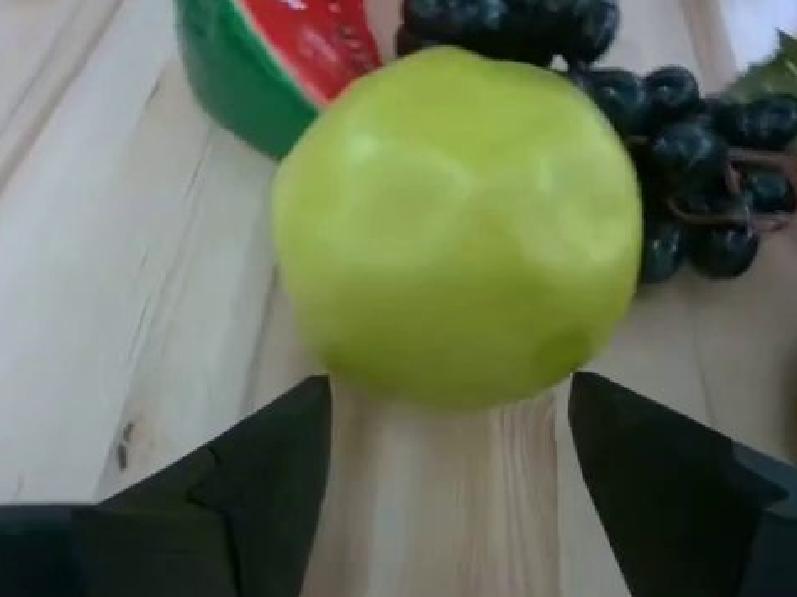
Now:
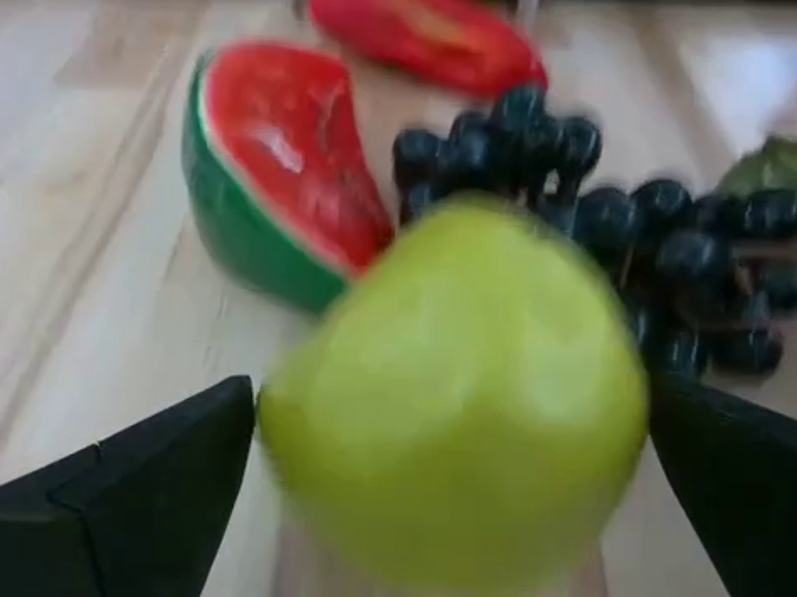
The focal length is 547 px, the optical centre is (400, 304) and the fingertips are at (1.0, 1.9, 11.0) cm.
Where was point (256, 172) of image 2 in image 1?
[251, 1]
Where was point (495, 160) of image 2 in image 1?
[510, 22]
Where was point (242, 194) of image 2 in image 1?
[237, 19]
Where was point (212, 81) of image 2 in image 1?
out of view
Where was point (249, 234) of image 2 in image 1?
[238, 70]
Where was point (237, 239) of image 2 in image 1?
[227, 76]
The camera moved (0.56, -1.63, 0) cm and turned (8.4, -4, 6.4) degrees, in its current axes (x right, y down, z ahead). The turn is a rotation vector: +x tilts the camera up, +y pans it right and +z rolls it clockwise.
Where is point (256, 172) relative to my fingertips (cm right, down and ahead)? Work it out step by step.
Match in image 1: (251, 1)
Lens distortion: small
Without the rotation = (251, 1) rotated by (-8.4, 4, -6.4) degrees = (274, 117)
Parallax in y = 117 − 172 = -55 px
Pixels from centre = 117 − 304 = -187 px
Depth = (focal length × move down − pixels from centre × move ahead) ÷ parallax = (547 × (-1.63) − (-187) × 0) ÷ (-55) = (-891.61 − 0) ÷ (-55) = -891.61 ÷ (-55) = 16.2 cm
Right of the camera = (x − centre x) × depth ÷ focal length = (256 − 400) × 16.2 ÷ 547 = -4.3 cm
Down from the camera = (y − centre y) × depth ÷ focal length = (172 − 304) × 16.2 ÷ 547 = -3.9 cm
From the fingertips = (right, down, depth) − fingertips = (-4.3, -3.9, 16.2) − (1.0, 1.9, 11.0) = (-5.3, -5.8, 5.2) cm
Would the fingertips close on that exact spot? no
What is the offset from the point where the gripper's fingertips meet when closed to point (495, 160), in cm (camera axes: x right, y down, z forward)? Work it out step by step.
Match in image 1: (510, 22)
Lens distortion: small
Without the rotation = (510, 22) rotated by (-8.4, 4, -6.4) degrees = (516, 102)
Parallax in y = 102 − 160 = -58 px
Pixels from centre = 102 − 304 = -202 px
Depth = (focal length × move down − pixels from centre × move ahead) ÷ parallax = (547 × (-1.63) − (-202) × 0) ÷ (-58) = (-891.61 − 0) ÷ (-58) = -891.61 ÷ (-58) = 15.4 cm
Right of the camera = (x − centre x) × depth ÷ focal length = (495 − 400) × 15.4 ÷ 547 = 2.7 cm
Down from the camera = (y − centre y) × depth ÷ focal length = (160 − 304) × 15.4 ÷ 547 = -4.1 cm
From the fingertips = (right, down, depth) − fingertips = (2.7, -4.1, 15.4) − (1.0, 1.9, 11.0) = (1.7, -6.0, 4.4) cm
Would the fingertips close on that exact spot? no
